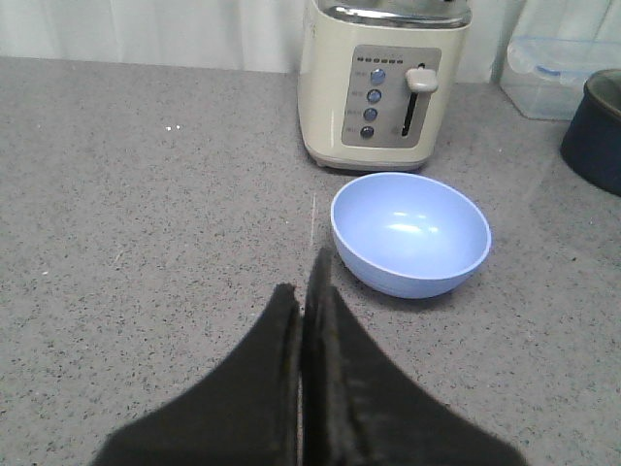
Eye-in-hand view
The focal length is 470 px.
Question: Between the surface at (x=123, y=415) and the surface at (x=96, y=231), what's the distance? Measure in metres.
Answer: 0.184 m.

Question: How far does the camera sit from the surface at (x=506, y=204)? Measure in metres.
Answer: 0.516 m.

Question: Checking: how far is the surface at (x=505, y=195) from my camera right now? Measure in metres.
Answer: 0.529 m.

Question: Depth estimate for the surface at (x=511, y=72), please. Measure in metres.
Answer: 0.699 m.

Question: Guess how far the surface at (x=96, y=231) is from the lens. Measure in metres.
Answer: 0.435 m.

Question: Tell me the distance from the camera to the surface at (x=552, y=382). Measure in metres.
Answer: 0.353 m.

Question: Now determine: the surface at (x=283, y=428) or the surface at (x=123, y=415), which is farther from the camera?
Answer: The surface at (x=123, y=415).

